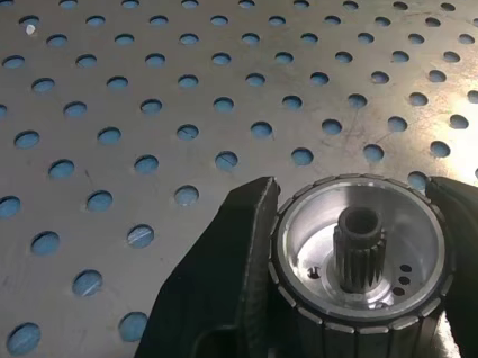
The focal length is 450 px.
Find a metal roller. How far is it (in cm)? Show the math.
Location: (360, 273)
Edge pixels: (289, 304), (443, 240)
Apparent span = sqrt((443 - 289)**2 + (304 - 240)**2) = 167 px
Actual span ~ 3.3 cm
Depth = focal length * actual span / apparent span = 450 * 3.3 / 167 = 8.9 cm
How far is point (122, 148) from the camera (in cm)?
12.7
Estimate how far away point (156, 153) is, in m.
0.127
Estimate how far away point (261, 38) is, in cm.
16.4
